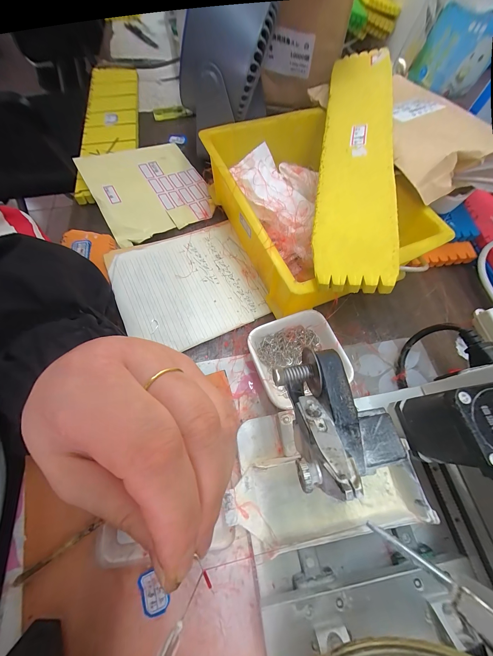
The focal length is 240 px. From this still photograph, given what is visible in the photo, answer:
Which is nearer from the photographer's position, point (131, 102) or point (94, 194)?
point (94, 194)

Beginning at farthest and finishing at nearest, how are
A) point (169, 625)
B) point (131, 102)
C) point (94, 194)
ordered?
point (131, 102) → point (94, 194) → point (169, 625)

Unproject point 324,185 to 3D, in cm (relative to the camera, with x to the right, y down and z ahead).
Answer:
(7.4, -13.5, 23.0)

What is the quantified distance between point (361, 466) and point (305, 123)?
0.396 metres

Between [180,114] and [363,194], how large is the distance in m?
0.402

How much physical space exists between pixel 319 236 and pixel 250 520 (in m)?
0.229

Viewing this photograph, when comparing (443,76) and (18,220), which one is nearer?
(18,220)

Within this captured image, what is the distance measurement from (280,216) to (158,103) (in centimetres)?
38.7

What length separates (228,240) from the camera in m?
0.310

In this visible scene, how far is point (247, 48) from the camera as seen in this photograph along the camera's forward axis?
304 millimetres

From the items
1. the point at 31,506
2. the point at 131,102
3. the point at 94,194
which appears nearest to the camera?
the point at 31,506

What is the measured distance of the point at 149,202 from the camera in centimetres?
33.3

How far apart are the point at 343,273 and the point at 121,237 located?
27.4 cm

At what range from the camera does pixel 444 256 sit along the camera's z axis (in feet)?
0.966

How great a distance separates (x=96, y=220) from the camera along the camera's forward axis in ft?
1.135

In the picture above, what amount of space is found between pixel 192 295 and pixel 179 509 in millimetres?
230

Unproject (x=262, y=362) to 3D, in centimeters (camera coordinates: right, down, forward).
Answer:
(1.7, 3.5, 24.4)

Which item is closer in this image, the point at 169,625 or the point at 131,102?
the point at 169,625

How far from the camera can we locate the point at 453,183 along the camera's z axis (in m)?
0.238

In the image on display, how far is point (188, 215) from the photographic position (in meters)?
0.328

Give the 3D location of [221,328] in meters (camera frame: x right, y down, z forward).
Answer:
(-0.027, 0.000, 0.263)

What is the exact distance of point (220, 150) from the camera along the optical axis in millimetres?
309

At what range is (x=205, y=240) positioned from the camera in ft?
1.017
